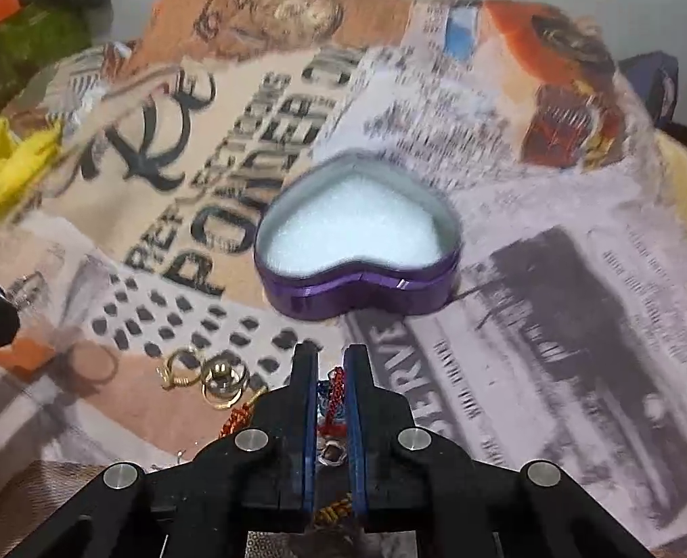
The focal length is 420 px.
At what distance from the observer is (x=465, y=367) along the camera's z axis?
6.99 inches

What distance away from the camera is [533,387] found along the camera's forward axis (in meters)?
0.17

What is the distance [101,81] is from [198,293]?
884 millimetres

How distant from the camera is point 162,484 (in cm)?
6.9

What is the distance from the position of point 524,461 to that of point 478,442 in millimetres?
21

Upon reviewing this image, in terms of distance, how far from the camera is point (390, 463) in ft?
0.25

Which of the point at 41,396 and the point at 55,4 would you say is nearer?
the point at 41,396

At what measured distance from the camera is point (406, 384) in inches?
6.87

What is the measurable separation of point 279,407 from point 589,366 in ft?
0.49

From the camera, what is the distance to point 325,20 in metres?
0.50

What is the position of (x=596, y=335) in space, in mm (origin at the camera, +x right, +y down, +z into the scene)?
(126, 29, 179)

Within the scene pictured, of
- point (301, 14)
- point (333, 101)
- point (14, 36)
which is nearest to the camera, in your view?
point (333, 101)

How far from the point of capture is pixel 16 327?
0.385 ft

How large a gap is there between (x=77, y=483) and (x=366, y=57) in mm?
381

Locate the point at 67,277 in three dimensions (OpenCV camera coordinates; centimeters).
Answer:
(-15.4, 0.1, 19.7)

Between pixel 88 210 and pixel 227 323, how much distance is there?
131 millimetres

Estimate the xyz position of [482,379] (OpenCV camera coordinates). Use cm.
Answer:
(6.1, 4.4, 17.2)

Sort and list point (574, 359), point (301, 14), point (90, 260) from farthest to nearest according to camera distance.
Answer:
point (301, 14) → point (90, 260) → point (574, 359)

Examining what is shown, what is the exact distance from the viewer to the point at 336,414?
0.14 metres

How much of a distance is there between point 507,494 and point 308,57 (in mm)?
368

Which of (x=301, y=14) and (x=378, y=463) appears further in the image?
(x=301, y=14)

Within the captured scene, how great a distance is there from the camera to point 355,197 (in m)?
0.23
